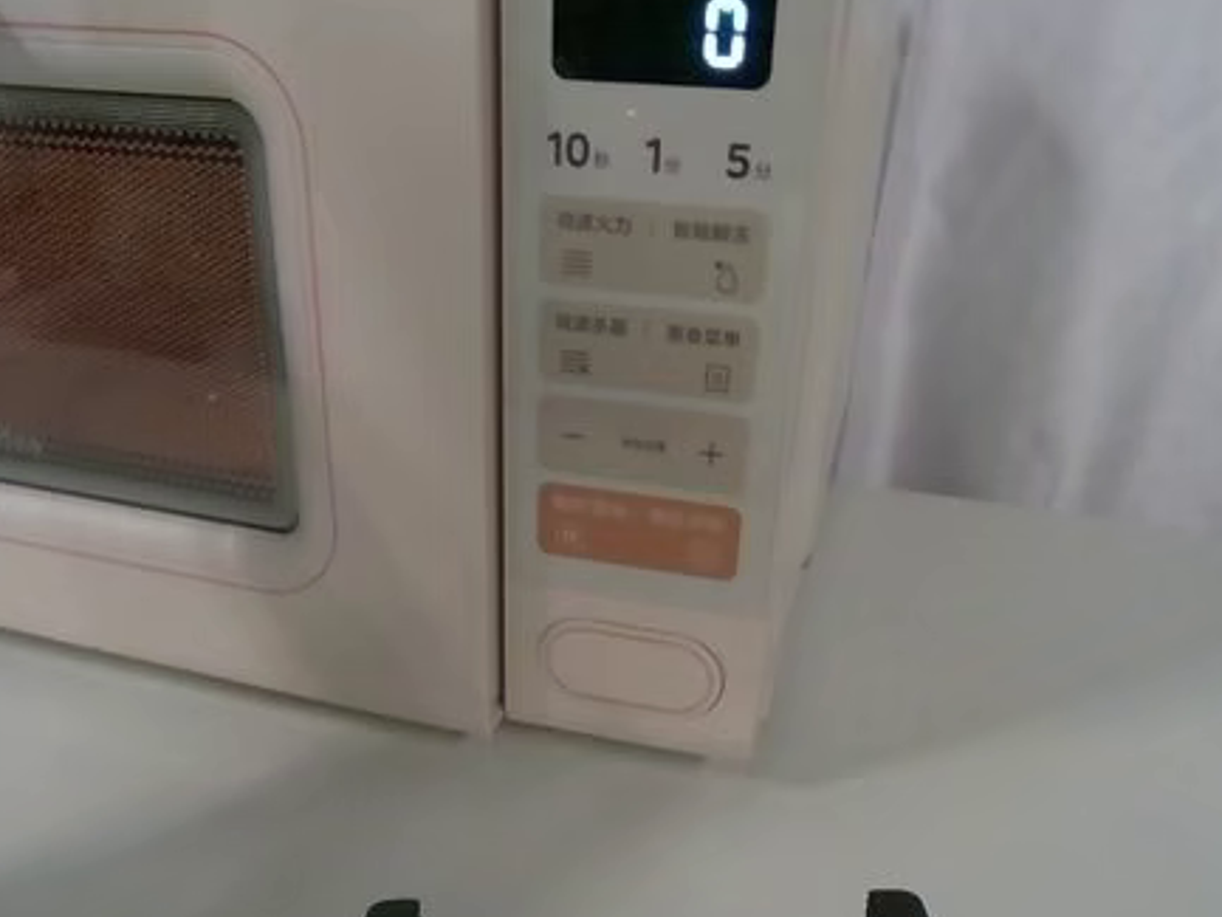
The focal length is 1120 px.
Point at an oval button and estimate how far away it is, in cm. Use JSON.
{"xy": [627, 670], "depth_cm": 34.2}
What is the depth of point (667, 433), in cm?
30.3
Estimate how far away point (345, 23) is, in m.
0.277
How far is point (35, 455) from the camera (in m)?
0.376
